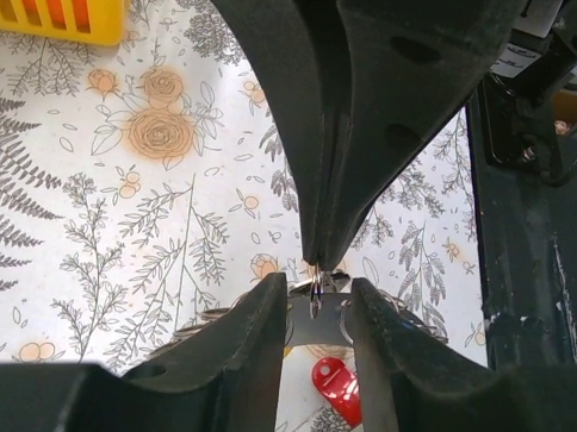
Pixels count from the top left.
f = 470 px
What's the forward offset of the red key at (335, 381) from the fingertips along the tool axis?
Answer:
2.2 cm.
